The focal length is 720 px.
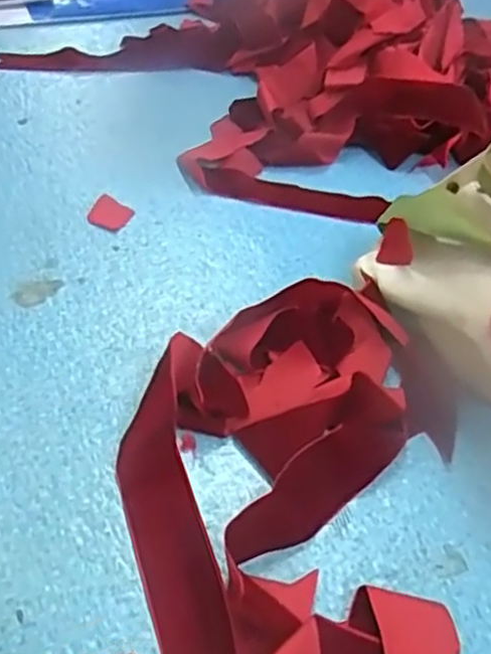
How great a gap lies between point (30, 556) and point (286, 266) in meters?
0.287

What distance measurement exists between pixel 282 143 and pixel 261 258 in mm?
164

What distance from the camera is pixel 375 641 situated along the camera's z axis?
0.350 metres

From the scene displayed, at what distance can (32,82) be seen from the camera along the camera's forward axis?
0.762 meters

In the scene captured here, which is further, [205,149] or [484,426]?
[205,149]

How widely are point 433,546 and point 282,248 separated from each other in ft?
0.867

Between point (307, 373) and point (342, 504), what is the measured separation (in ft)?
0.279

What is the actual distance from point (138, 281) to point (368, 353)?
180mm

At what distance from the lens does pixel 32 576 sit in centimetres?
37.5

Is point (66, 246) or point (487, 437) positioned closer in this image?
point (487, 437)

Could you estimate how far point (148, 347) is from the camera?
0.493m

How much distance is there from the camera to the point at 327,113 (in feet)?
2.261

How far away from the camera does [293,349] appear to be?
466 mm

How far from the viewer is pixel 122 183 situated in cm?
63.0

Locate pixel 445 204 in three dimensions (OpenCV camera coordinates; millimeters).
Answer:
(143, -88, 511)

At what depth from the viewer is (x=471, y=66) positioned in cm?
71.5

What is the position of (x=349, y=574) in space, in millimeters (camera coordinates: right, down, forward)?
(55, 128, 388)

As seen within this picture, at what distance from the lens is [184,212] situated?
1.980 feet

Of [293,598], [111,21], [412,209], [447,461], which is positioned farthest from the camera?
[111,21]

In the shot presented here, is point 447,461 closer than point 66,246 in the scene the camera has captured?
Yes

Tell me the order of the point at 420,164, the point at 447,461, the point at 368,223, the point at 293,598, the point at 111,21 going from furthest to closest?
1. the point at 111,21
2. the point at 420,164
3. the point at 368,223
4. the point at 447,461
5. the point at 293,598

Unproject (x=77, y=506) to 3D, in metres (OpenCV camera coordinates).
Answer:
(-0.091, 0.097, 0.403)

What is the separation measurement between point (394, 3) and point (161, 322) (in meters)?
0.479
